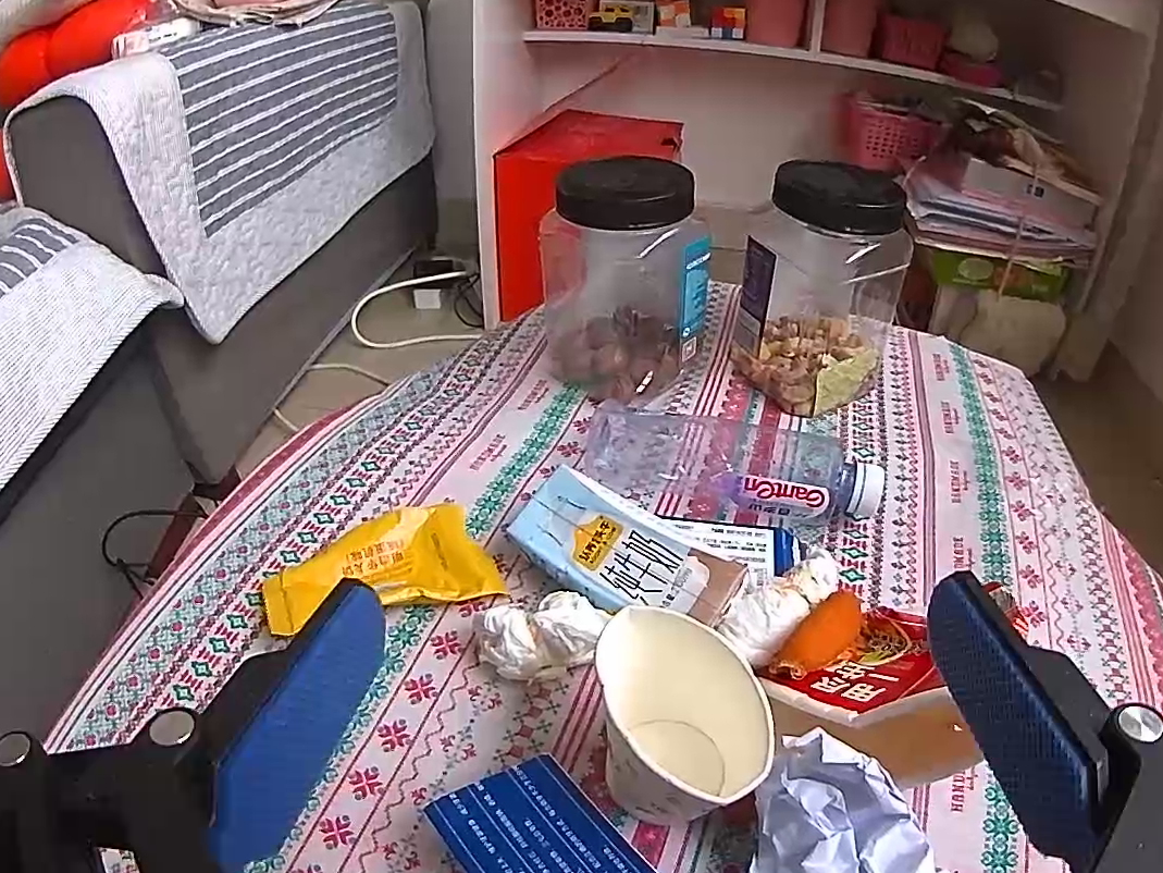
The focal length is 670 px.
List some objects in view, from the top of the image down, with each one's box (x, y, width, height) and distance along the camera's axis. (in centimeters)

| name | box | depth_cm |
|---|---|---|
| red box | [493, 110, 190, 211] | 93.1 |
| clear plastic jar | [540, 157, 170, 244] | 41.4 |
| clear plastic jar | [730, 161, 182, 255] | 41.9 |
| clear plastic bottle | [580, 402, 306, 120] | 37.4 |
| yellow snack packet | [262, 503, 243, 134] | 34.9 |
| crumpled white tissue | [713, 546, 127, 122] | 29.3 |
| red food packet | [759, 585, 267, 142] | 26.5 |
| crumpled white tissue | [477, 591, 133, 90] | 28.3 |
| white paper cup | [594, 606, 180, 217] | 21.6 |

